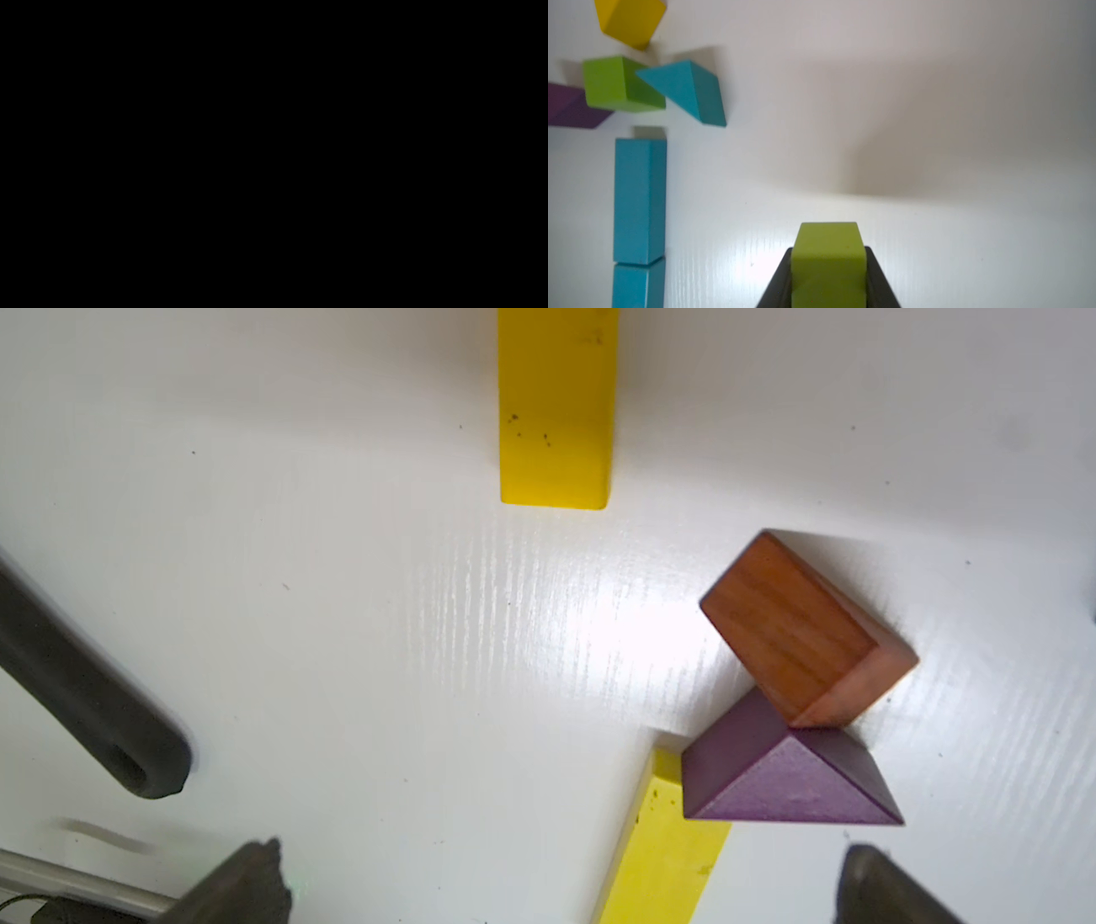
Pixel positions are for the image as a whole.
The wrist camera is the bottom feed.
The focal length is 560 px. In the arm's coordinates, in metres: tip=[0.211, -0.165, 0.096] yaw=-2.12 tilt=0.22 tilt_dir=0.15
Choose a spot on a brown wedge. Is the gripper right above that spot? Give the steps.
Brown wedge: pixel (801, 640)
Going straight down, the gripper lands at: (599, 636)
Error right in the picture ≈ 0.055 m
Error up in the picture ≈ 0.012 m
Picture right, in the arm's axes = (cos(yaw), sin(yaw)) = (cos(-2.12), sin(-2.12)) = (-0.522, -0.853)
Picture up, in the arm's axes = (-sin(yaw), cos(yaw)) = (0.853, -0.522)
Move = error right × picture right + error up × picture up = 0.055 × (-0.522, -0.853) + 0.012 × (0.853, -0.522) = (-0.018, -0.053) m
Target = tip + move = (0.211, -0.165) + (-0.018, -0.053) = (0.193, -0.218) m
Length of the move = √((-0.018)² + (-0.053)²) = 0.056 m
Lined up (within 0.02 m)? 0.056 ≥ 0.02, so no
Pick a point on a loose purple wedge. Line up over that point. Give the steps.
Loose purple wedge: pixel (783, 780)
Going straight down, the gripper lands at: (599, 636)
Error right in the picture ≈ 0.053 m
Error up in the picture ≈ -0.024 m
Picture right, in the arm's axes = (cos(yaw), sin(yaw)) = (cos(-2.12), sin(-2.12)) = (-0.522, -0.853)
Picture up, in the arm's axes = (-sin(yaw), cos(yaw)) = (0.853, -0.522)
Move = error right × picture right + error up × picture up = 0.053 × (-0.522, -0.853) + (-0.024) × (0.853, -0.522) = (-0.048, -0.033) m
Target = tip + move = (0.211, -0.165) + (-0.048, -0.033) = (0.163, -0.198) m
Length of the move = √((-0.048)² + (-0.033)²) = 0.058 m
Lined up before the move (within 0.02 m)? 0.058 ≥ 0.02, so no
